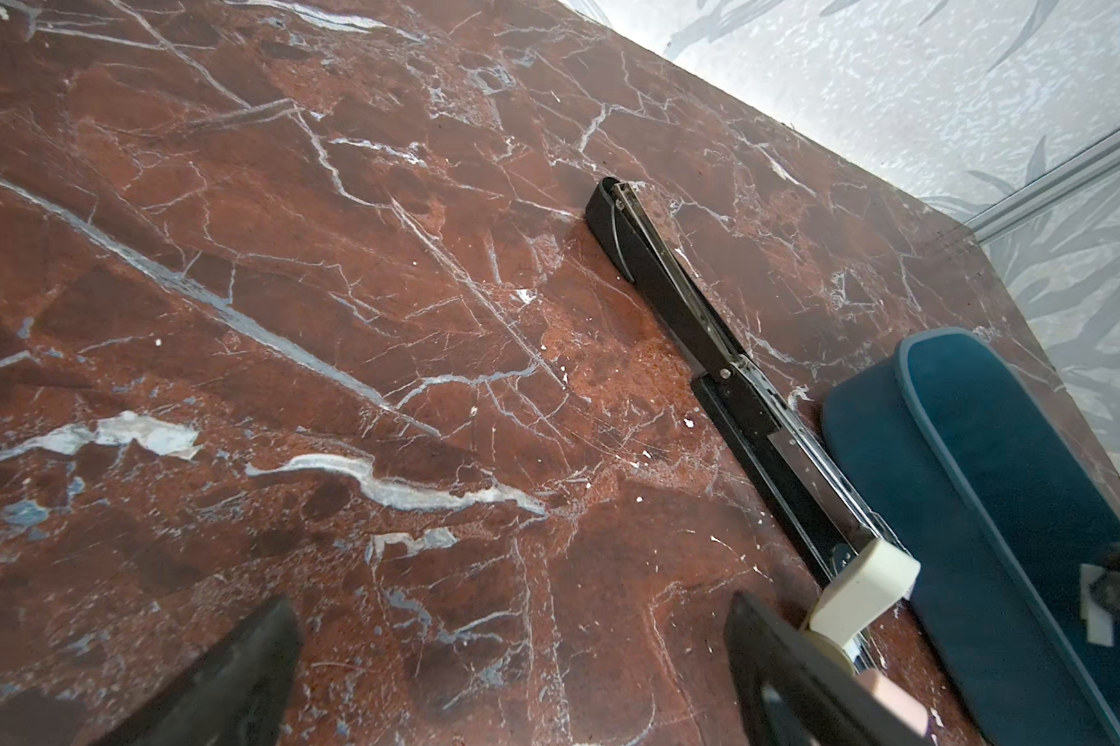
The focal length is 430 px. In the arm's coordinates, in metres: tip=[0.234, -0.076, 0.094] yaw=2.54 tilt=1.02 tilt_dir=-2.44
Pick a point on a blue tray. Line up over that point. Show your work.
Blue tray: at (1006, 605)
Going straight down, the gripper lands at: (415, 624)
Error right in the image ~ 0.294 m
Error up in the image ~ 0.004 m
Image right, in the arm's axes = (cos(yaw), sin(yaw)) = (cos(2.54), sin(2.54)) = (-0.824, 0.566)
Image up, in the arm's axes = (-sin(yaw), cos(yaw)) = (-0.566, -0.824)
Move = error right * image right + error up * image up = 0.294 * (-0.824, 0.566) + 0.004 * (-0.566, -0.824) = (-0.245, 0.163) m
Goal = tip + move = (0.234, -0.076) + (-0.245, 0.163) = (-0.011, 0.087) m
Distance to move = sqrt((-0.245)**2 + 0.163**2) = 0.294 m
Lined up already (within 0.02 m)? 0.294 >= 0.02, so no
